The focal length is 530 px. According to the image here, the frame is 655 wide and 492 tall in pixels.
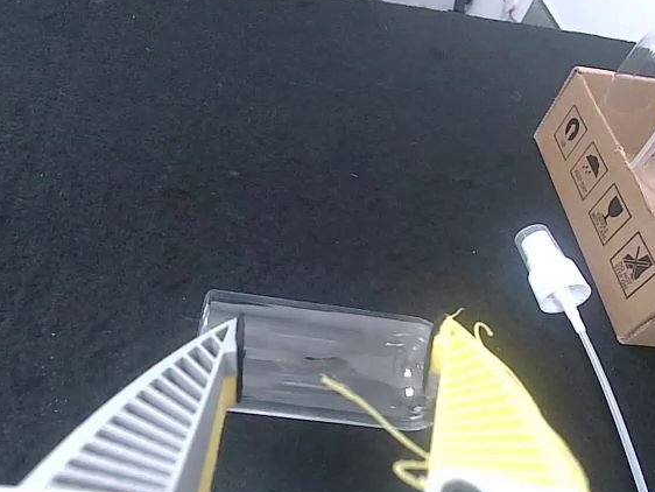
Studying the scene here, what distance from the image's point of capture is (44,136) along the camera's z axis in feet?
0.861

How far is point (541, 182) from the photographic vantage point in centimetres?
32.8

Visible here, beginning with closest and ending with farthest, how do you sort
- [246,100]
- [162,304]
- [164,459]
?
[164,459]
[162,304]
[246,100]

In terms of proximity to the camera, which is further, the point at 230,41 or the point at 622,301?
the point at 230,41

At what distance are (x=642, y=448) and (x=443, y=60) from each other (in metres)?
0.278

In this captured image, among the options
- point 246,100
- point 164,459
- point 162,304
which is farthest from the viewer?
point 246,100

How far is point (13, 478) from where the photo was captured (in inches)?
6.79

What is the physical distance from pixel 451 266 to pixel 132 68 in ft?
0.713

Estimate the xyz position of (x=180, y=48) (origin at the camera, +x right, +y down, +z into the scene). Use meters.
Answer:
(-0.094, -0.126, 0.333)

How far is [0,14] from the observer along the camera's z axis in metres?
0.316

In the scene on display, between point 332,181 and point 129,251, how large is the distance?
114 mm

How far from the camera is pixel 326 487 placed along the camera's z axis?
194mm

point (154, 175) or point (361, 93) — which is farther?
point (361, 93)

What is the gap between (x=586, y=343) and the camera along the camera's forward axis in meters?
0.257

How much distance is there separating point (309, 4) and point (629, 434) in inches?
13.48

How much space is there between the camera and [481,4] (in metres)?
1.346

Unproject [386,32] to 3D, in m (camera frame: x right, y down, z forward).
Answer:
(0.044, -0.160, 0.398)

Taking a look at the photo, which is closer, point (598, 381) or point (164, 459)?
point (164, 459)

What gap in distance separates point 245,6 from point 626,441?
0.349 metres

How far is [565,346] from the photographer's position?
256 mm

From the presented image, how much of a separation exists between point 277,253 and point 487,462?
0.571ft

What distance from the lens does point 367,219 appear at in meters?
0.278

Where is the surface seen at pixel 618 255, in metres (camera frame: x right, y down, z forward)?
(0.142, 0.005, 0.270)
